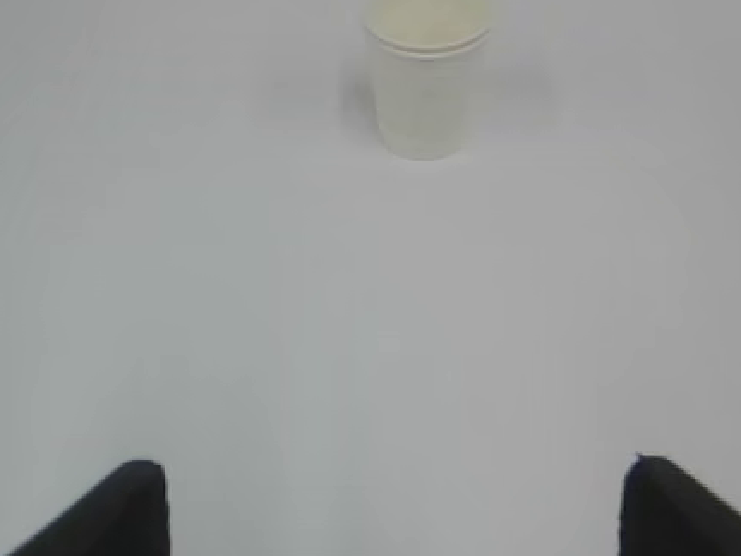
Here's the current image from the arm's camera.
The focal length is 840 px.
(1) How should I move, left or right, to get my gripper in line with the paper cup at 429,60?
Solution: right
(2) How far up or down in the gripper frame must the TCP shift to be aligned with the paper cup at 429,60 in cm? Leave out the unit. Positive means down.
Solution: -3.1
(3) Tell me the along-axis distance from the gripper's tips to the paper cup at 429,60. Report lengths in cm. Leave out the unit.
Solution: 35.5
